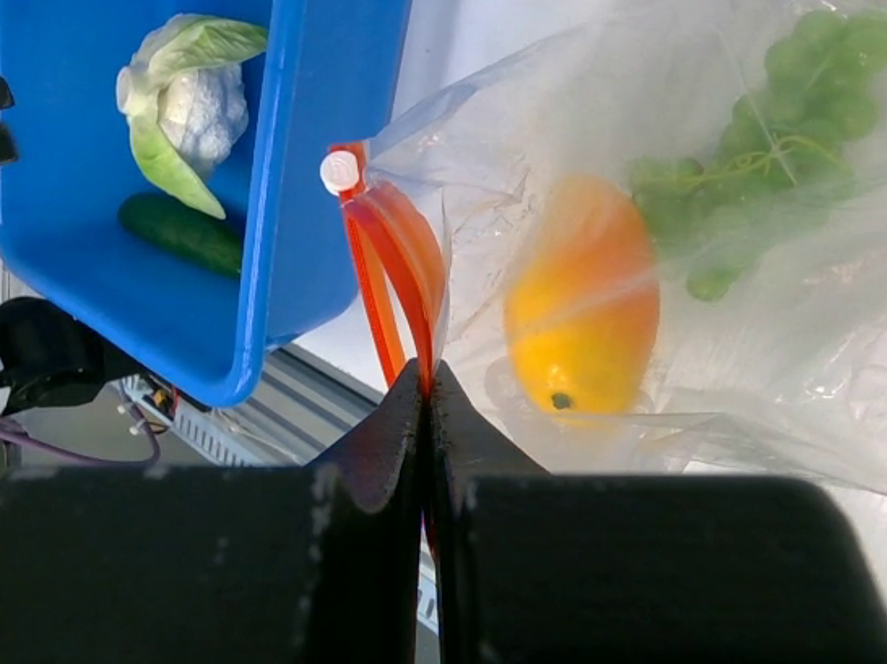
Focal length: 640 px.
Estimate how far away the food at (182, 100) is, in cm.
44.0
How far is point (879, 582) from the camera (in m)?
0.303
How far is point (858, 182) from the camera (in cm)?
28.1
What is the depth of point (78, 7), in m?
0.480
